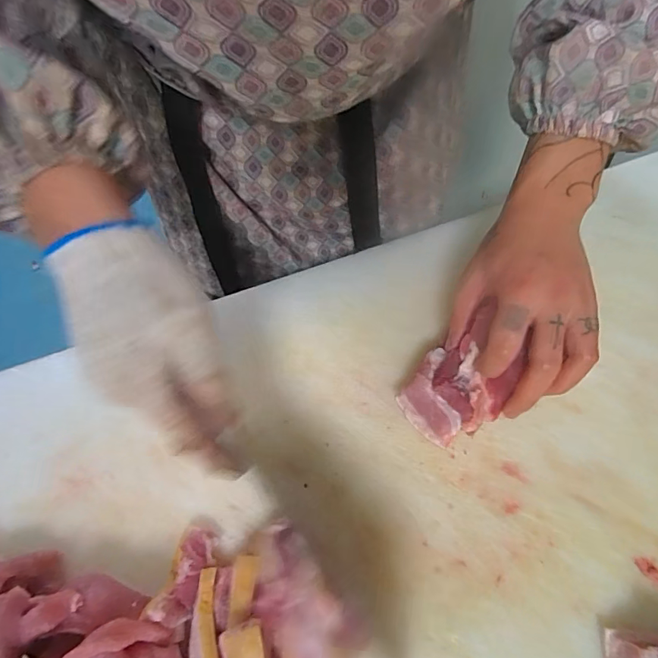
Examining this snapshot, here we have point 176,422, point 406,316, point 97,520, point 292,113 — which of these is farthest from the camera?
point 406,316

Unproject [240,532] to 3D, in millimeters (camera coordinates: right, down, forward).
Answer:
(-66, 155, 313)

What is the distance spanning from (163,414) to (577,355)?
280 millimetres

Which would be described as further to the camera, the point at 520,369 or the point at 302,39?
the point at 520,369

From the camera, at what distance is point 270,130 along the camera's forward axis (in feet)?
1.494

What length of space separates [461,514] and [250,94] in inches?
12.24

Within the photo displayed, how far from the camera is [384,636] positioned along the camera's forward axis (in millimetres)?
257

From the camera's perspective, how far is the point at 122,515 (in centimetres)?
33.0

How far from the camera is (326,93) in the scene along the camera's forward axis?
0.917 ft

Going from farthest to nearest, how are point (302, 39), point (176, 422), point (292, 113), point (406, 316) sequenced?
point (406, 316) > point (292, 113) > point (176, 422) > point (302, 39)

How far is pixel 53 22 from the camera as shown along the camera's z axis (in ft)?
0.914

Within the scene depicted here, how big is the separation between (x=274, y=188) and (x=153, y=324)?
258 millimetres

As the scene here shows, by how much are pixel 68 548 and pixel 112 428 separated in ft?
0.314

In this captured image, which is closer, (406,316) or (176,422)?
(176,422)

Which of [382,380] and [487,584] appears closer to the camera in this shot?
[487,584]

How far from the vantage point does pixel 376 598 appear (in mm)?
271

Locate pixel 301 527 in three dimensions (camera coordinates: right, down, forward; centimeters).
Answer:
(-2.0, 14.9, 30.5)

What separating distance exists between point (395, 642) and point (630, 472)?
22.5cm

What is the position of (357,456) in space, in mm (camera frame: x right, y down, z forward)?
(24, 107, 341)

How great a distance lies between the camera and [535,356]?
11.59 inches

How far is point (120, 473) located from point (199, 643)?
152 mm

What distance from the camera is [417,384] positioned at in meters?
0.337

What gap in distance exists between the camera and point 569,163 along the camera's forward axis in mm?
320
